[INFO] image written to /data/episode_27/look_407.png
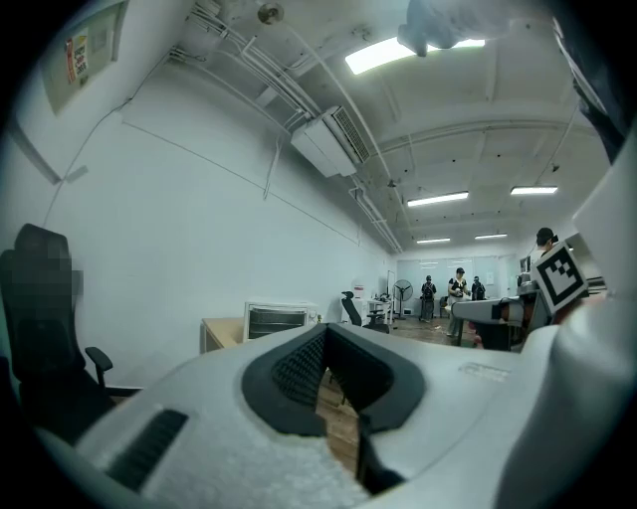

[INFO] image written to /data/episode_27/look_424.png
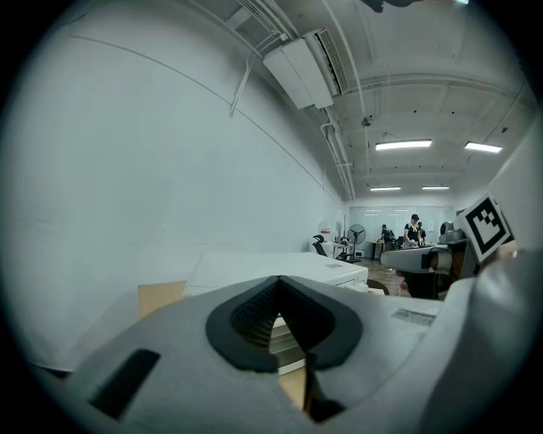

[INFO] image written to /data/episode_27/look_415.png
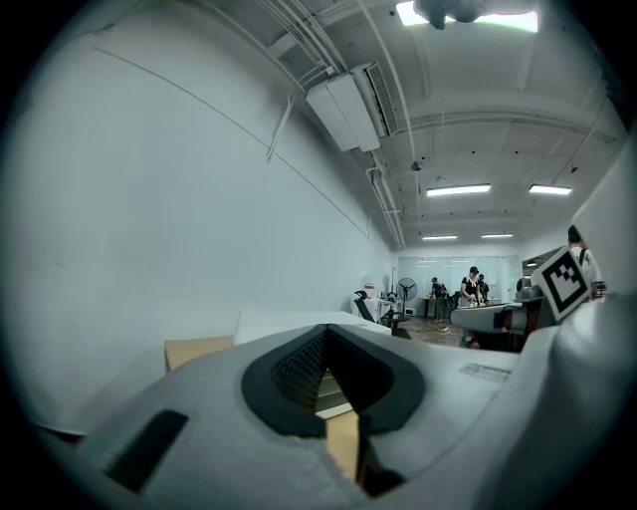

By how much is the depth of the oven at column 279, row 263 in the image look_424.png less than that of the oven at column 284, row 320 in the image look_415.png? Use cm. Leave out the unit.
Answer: 7
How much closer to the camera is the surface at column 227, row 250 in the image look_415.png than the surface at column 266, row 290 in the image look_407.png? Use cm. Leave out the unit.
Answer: 74
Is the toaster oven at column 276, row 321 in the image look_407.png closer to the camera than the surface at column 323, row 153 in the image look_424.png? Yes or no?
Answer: Yes
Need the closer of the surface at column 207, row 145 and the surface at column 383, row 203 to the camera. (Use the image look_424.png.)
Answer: surface at column 207, row 145
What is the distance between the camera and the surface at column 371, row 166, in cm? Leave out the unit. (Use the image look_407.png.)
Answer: 288
